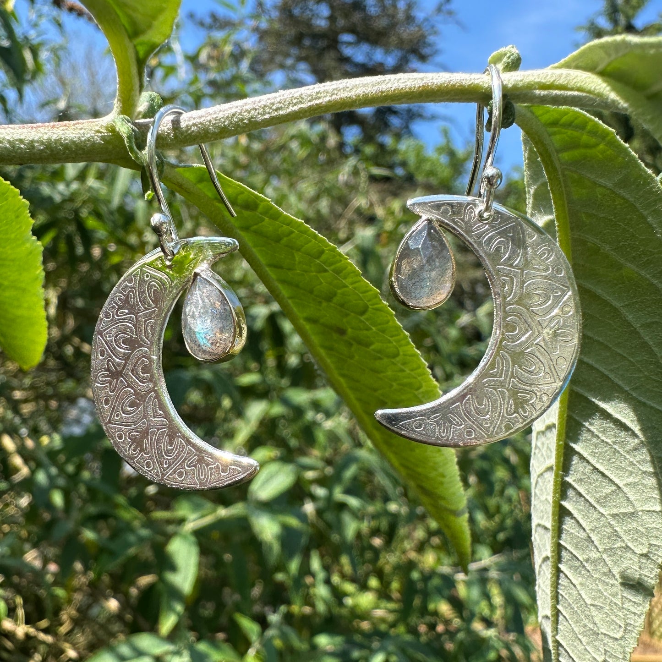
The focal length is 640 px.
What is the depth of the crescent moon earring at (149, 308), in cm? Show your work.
Edges: (161, 107), (192, 489)
Actual size ≈ 4.0 cm
Size in pixels = √((192 - 161)² + (489 - 107)²) = 383 px
Depth = focal length × actual size / size in pixels = 640 × 4.0 / 383 = 6.7 cm
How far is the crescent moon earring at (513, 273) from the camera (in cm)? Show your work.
Edges: (492, 64), (449, 446)
Actual size ≈ 4.0 cm
Size in pixels = √((492 - 449)² + (446 - 64)²) = 384 px
Depth = focal length × actual size / size in pixels = 640 × 4.0 / 384 = 6.7 cm
